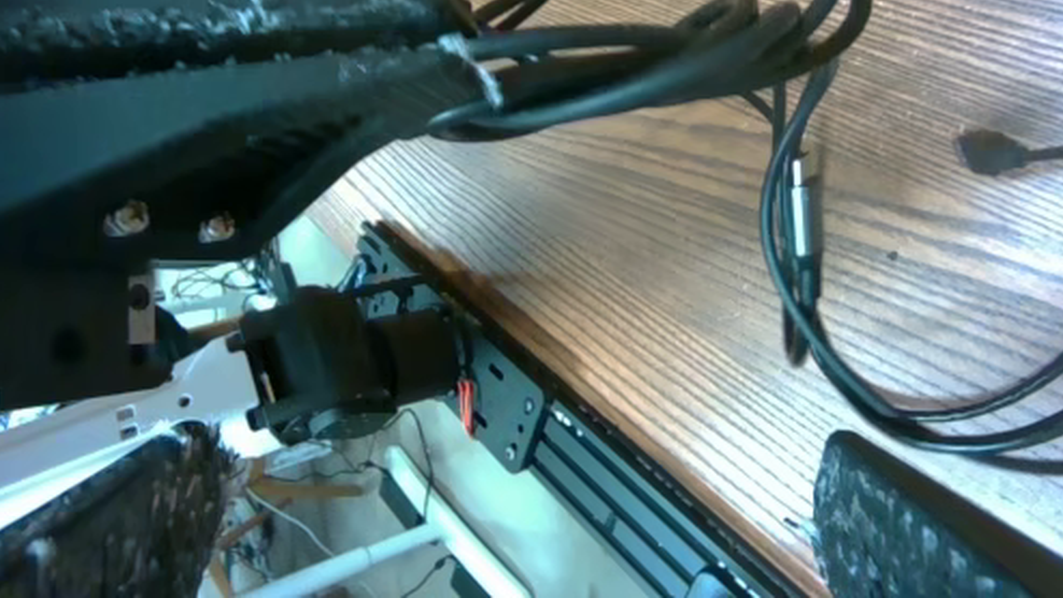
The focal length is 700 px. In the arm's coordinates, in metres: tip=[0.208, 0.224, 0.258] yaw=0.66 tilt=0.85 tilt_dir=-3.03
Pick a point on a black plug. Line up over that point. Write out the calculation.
Black plug: pixel (990, 149)
Spot straight below the gripper: (987, 279)
Gap right in the image ≈ 0.000 m
Gap up in the image ≈ 0.053 m
Image right, in the arm's axes = (cos(yaw), sin(yaw)) = (cos(0.66), sin(0.66)) = (0.790, 0.613)
Image up, in the arm's axes = (-sin(yaw), cos(yaw)) = (-0.613, 0.790)
Move = gap right × image right + gap up × image up = 0.000 × (0.790, 0.613) + 0.053 × (-0.613, 0.790) = (-0.032, 0.042) m
Target = tip + move = (0.208, 0.224) + (-0.032, 0.042) = (0.176, 0.266) m
Distance to move = √((-0.032)² + 0.042²) = 0.053 m
Already lined up (within 0.02 m)? 0.053 ≥ 0.02, so no
